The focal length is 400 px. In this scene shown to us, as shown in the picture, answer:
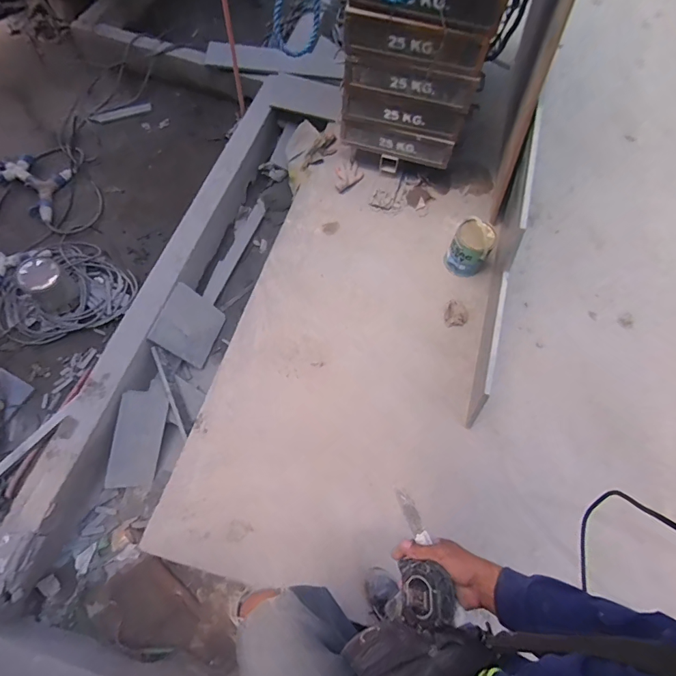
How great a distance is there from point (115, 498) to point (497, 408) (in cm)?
144.4

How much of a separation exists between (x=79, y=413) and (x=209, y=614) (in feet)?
2.666

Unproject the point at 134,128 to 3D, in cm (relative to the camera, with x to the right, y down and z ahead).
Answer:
(-111.3, -114.7, 216.6)

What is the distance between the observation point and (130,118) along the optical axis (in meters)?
2.177

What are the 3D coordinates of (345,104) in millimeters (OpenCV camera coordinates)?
(30, -991, 1681)

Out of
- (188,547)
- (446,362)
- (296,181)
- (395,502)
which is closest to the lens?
(188,547)

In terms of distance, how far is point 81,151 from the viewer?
80.47 inches

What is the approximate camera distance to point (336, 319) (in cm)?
159.9

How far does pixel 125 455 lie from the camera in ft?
4.688

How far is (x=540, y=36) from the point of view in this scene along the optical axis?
1.513 metres

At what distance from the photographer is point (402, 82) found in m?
1.525

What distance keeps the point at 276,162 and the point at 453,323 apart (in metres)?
1.213

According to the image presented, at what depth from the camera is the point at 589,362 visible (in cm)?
160.4

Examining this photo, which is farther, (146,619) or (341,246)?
(341,246)

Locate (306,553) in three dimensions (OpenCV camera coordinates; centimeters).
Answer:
(-10.3, 70.0, 128.8)

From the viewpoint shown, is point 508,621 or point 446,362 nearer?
point 508,621

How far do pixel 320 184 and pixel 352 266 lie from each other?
17.84 inches

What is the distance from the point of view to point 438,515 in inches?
54.84

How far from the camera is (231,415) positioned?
1389mm

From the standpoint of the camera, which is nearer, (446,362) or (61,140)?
(446,362)

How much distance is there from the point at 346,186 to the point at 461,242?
62.0 cm

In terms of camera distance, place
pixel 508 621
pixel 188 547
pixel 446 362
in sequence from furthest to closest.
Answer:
pixel 446 362
pixel 188 547
pixel 508 621

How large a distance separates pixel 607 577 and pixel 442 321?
3.504 feet
